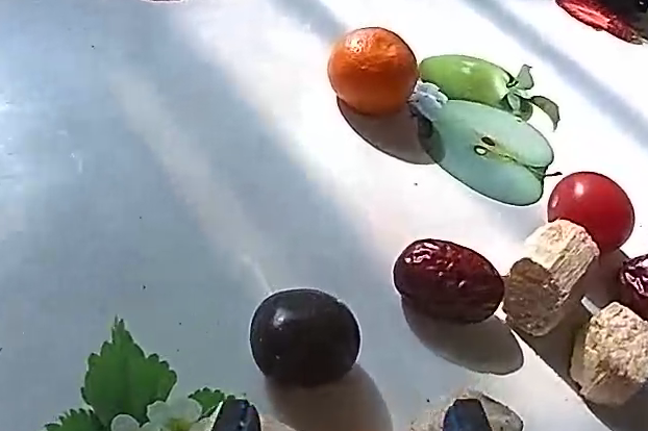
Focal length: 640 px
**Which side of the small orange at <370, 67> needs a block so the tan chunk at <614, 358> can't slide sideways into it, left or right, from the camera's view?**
right

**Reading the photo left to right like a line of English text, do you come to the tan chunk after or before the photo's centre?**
after

